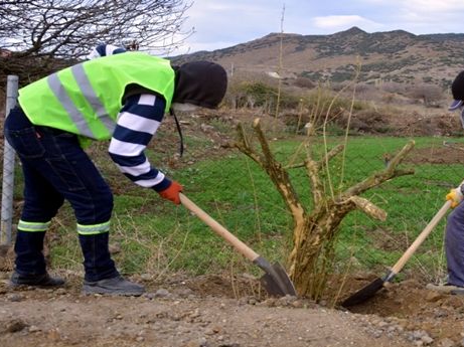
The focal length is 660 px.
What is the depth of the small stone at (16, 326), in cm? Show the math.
Opposite edges: (6, 329), (27, 324)
Physical span ~ 10.6 cm
Span in pixels = sqrt((27 - 6)**2 + (329 - 324)**2) = 22 px
Depth = focal length * physical span / span in pixels = 660 * 10.6 / 22 = 318.0 cm
